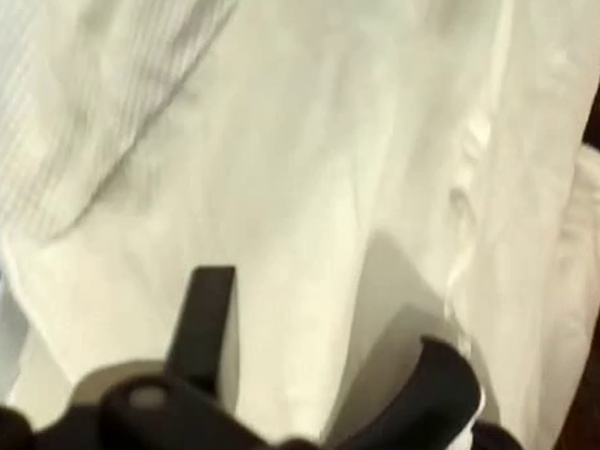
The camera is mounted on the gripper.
The black collar at pixel [421, 407] — depth?
Answer:
33.1 centimetres
What distance is there between the black collar at pixel [421, 407] and the spot at pixel [253, 89]?
Answer:
12.3 centimetres
Camera-to-spot at pixel [253, 89] range?
Answer:
31.0 centimetres
How far is the spot at pixel [358, 410] located from the spot at pixel [58, 266]?
Answer:
13.5 centimetres
What's the depth to the spot at pixel [358, 410]?
Answer:
34.1 centimetres
